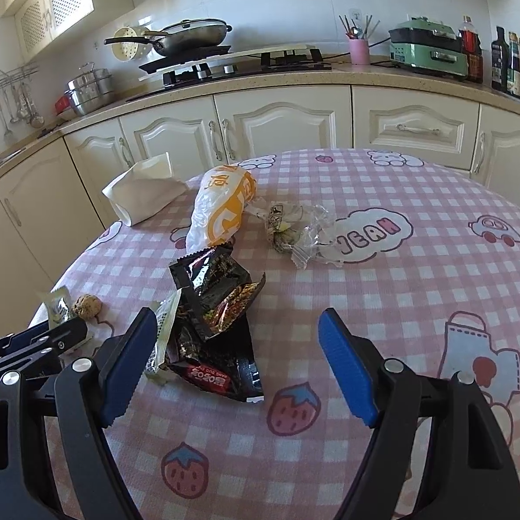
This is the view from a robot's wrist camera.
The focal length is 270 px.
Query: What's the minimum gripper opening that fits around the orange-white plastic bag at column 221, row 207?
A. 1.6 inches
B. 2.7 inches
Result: A
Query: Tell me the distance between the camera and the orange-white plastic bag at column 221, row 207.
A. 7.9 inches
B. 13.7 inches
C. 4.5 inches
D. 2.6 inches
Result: A
